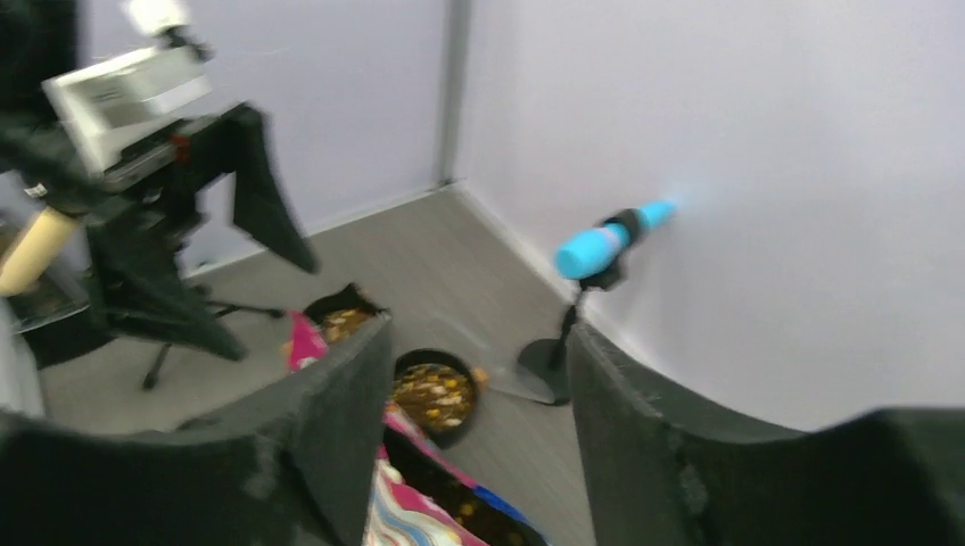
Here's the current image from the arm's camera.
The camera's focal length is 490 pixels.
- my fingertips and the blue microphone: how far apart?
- approx 365 mm
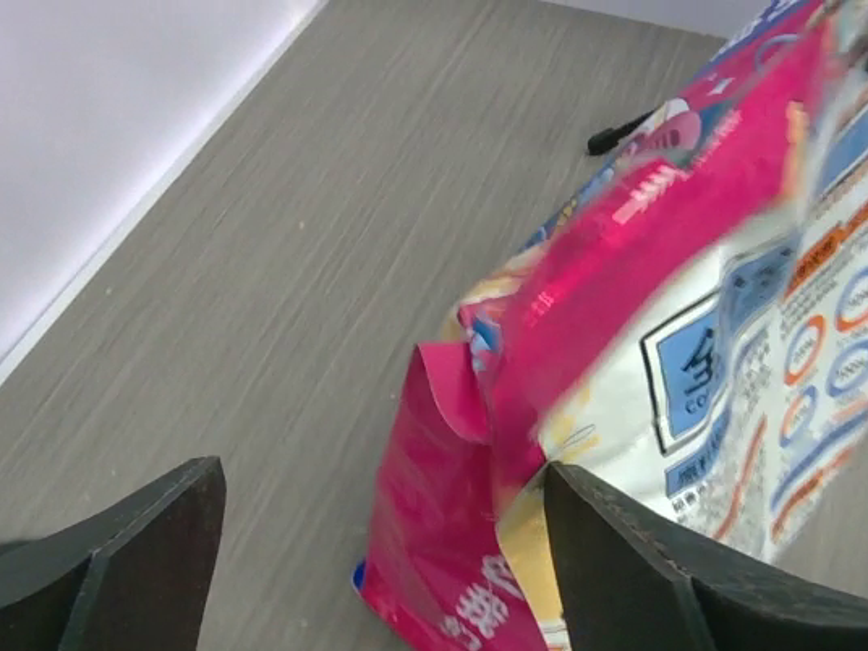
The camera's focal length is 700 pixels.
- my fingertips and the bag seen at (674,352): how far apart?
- approx 67 mm
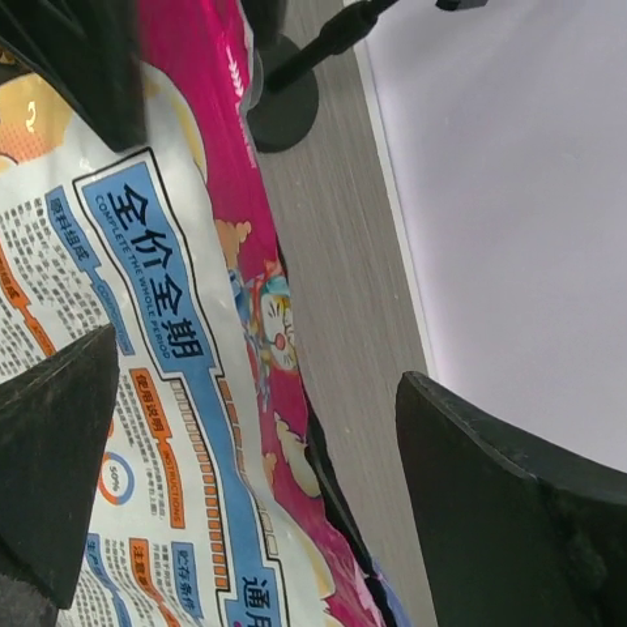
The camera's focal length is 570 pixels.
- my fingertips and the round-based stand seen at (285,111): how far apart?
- approx 411 mm
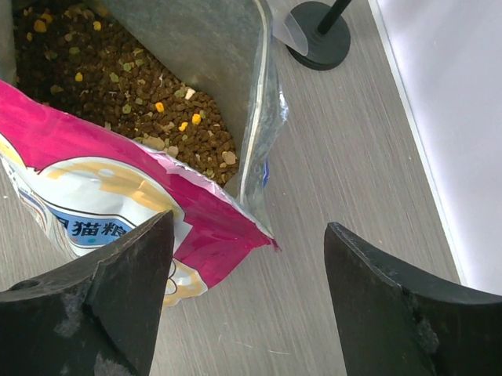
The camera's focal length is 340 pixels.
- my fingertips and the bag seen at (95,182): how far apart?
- approx 65 mm
